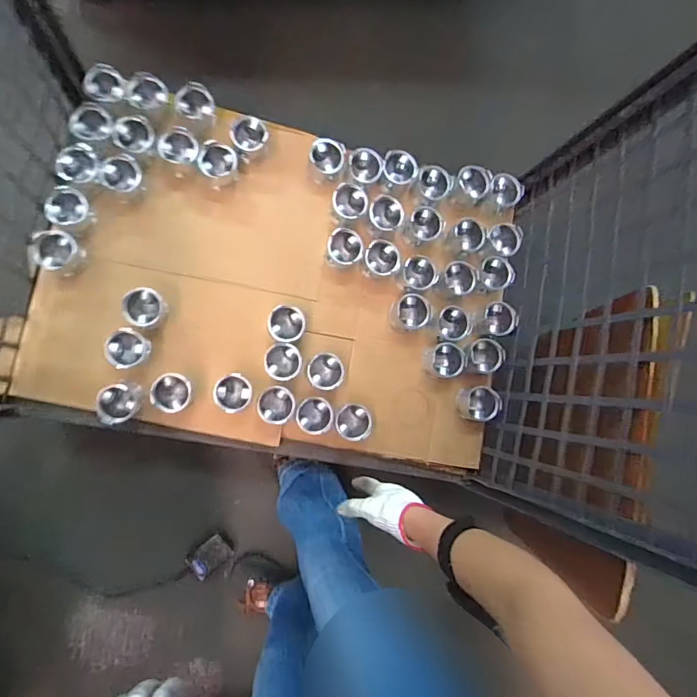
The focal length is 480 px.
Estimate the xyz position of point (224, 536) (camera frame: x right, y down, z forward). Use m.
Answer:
(-0.319, 0.481, 1.208)

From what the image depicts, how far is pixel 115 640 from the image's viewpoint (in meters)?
1.149

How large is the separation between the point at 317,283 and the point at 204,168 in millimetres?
341

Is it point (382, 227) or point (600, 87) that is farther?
point (600, 87)

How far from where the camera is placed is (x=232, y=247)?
1.049 m

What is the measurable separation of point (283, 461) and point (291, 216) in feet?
1.893

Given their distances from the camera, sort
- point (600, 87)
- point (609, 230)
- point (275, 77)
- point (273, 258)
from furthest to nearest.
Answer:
point (600, 87) → point (275, 77) → point (273, 258) → point (609, 230)

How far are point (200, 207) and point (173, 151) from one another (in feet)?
0.403

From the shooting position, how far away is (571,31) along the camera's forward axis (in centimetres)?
165.8

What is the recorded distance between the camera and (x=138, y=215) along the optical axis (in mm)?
1024

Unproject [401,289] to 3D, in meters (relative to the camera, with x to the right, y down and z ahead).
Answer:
(0.117, -0.134, 1.119)

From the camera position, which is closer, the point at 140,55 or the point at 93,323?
the point at 93,323

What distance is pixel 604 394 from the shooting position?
836 millimetres

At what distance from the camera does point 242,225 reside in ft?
3.444

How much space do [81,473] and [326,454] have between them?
0.636 meters

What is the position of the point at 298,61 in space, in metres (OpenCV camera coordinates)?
(-0.144, -0.803, 1.359)

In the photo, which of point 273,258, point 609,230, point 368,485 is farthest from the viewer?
point 273,258

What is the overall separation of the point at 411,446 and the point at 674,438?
1.788 feet

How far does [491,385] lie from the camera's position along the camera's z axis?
1141mm

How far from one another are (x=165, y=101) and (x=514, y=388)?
967mm

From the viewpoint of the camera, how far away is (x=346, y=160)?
1.059 metres

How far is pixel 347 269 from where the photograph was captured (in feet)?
3.618
